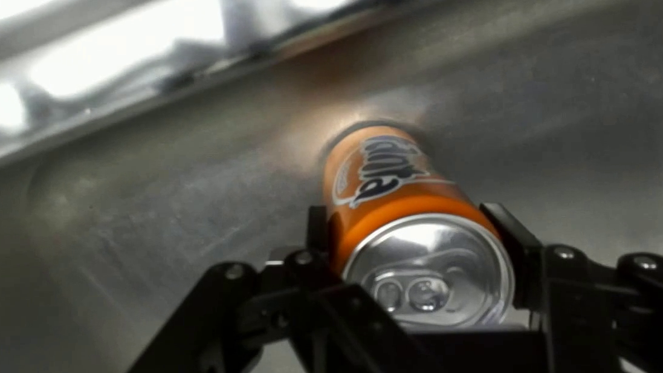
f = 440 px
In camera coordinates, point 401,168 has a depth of 0.162 m.
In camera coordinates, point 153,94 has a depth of 0.206 m.
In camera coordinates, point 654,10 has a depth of 0.206 m.
